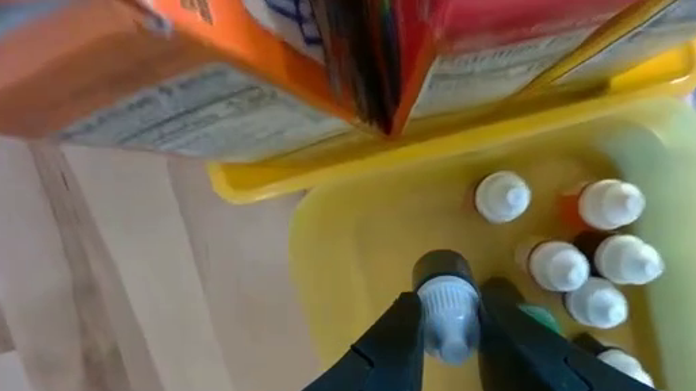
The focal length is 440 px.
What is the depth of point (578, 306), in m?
0.157
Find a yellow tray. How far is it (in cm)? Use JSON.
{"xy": [248, 183], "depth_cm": 13.4}
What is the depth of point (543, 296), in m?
0.192
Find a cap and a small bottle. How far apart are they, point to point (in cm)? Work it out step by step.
Cap: at (504, 190), depth ≈ 14.7 cm
Small bottle: at (549, 259), depth ≈ 15.2 cm
Gap across the image ≈ 2.9 cm
Depth gap = 15.2 − 14.7 = 0.5 cm
Total distance = √(gap across the image² + depth gap²) = √(2.9² + 0.5²) = 2.9 cm
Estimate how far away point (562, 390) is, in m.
0.062
